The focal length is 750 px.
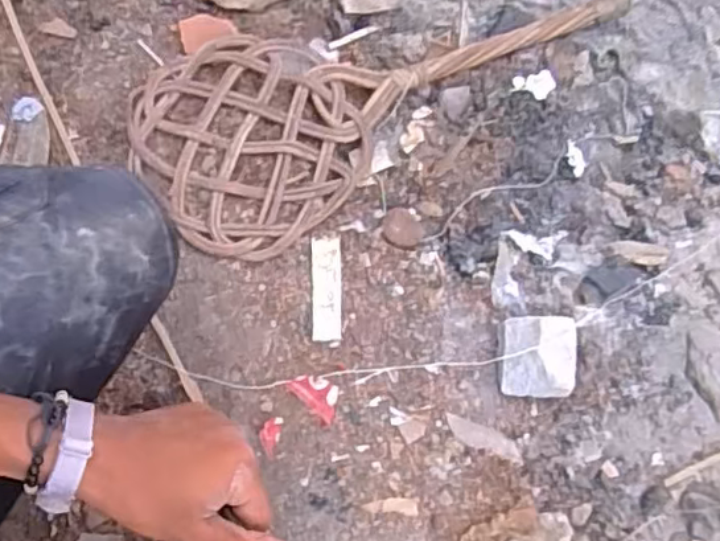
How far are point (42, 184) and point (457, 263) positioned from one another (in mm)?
426

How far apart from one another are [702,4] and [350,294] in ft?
1.749

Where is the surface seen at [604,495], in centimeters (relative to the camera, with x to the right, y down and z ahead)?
(21.8, 20.6, 69.7)

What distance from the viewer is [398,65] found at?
2.783 feet

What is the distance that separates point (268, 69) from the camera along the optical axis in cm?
79.8

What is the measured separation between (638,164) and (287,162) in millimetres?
366

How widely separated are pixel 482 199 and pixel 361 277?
157 millimetres

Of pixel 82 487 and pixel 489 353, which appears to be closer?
pixel 82 487

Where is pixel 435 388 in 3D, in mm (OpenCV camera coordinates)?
(68, 113, 718)

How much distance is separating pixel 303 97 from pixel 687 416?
1.579 ft

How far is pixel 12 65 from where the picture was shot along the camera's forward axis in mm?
790

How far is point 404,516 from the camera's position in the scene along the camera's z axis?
66.1 centimetres

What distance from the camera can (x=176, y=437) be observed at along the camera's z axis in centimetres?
39.9

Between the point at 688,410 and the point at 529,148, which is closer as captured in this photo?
the point at 688,410

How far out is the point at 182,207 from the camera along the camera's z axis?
0.743 m

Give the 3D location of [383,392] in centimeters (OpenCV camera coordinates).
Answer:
(2.0, 11.6, 70.8)

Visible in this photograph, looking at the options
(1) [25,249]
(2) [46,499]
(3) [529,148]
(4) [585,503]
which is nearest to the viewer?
(2) [46,499]

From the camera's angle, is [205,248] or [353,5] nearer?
[205,248]

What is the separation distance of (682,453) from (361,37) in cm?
52.2

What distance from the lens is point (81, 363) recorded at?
471 millimetres

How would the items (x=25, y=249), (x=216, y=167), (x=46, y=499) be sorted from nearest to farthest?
(x=46, y=499), (x=25, y=249), (x=216, y=167)

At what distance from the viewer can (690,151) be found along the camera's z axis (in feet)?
2.857

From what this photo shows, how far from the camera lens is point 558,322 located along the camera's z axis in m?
0.732
